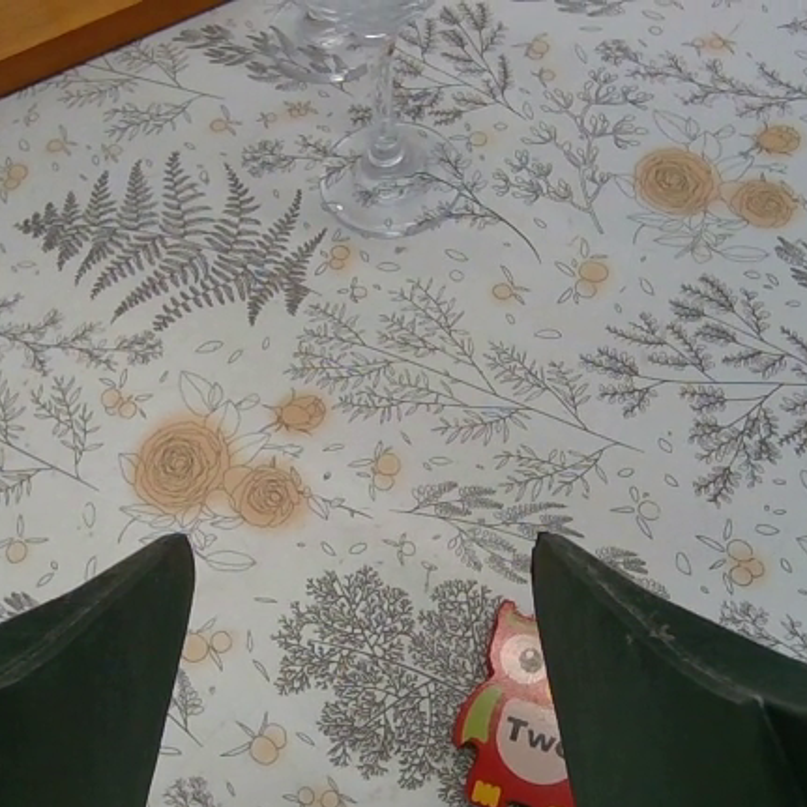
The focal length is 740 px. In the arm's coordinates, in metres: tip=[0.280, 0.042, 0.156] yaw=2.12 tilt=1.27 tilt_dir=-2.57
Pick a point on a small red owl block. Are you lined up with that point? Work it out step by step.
Small red owl block: at (506, 719)
Spot straight below the gripper: (393, 651)
Offset right in the picture ≈ 0.039 m
Offset up in the picture ≈ -0.026 m
Picture right, in the arm's axes = (cos(yaw), sin(yaw)) = (cos(2.12), sin(2.12)) = (-0.522, 0.853)
Picture up, in the arm's axes = (-sin(yaw), cos(yaw)) = (-0.853, -0.522)
Move = offset right × picture right + offset up × picture up = 0.039 × (-0.522, 0.853) + (-0.026) × (-0.853, -0.522) = (0.002, 0.047) m
Goal = tip + move = (0.280, 0.042) + (0.002, 0.047) = (0.282, 0.089) m
Distance to move = √(0.002² + 0.047²) = 0.047 m
Lined up (within 0.02 m)? 0.047 ≥ 0.02, so no
